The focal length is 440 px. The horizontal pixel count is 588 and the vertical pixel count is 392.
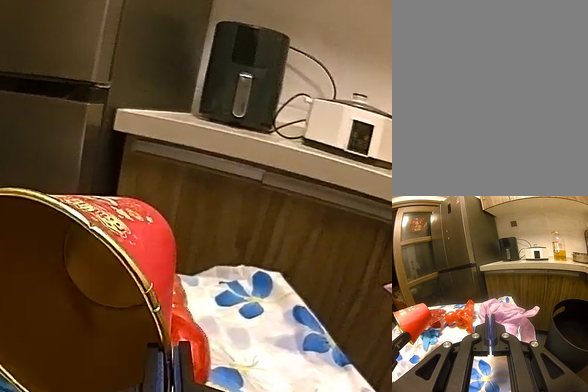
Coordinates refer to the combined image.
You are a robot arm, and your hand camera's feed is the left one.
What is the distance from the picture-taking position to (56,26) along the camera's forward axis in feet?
2.71

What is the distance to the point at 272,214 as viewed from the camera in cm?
90.8

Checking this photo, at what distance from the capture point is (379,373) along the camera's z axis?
0.89 m

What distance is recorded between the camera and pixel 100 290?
17.4 centimetres

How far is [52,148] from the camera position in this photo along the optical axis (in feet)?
2.87

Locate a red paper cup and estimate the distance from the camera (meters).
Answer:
(59,288), 0.166 meters

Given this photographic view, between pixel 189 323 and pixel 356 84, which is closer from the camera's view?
pixel 189 323

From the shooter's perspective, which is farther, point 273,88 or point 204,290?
point 273,88

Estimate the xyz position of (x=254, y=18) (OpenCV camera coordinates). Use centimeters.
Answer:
(20.2, -60.7, 137.9)

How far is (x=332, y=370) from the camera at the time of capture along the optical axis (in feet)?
1.25

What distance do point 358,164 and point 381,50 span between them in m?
0.62

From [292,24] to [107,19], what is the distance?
76.2 centimetres

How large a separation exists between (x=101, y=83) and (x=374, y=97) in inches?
35.25

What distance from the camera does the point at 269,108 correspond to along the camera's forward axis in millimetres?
1213

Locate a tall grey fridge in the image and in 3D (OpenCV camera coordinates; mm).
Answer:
[31, 11], at (-347, -411, 837)

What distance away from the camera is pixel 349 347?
900 millimetres

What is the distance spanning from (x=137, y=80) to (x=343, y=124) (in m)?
0.52

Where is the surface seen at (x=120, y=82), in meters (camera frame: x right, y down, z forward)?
(-0.164, -0.258, 0.942)

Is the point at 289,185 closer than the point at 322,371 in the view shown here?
No
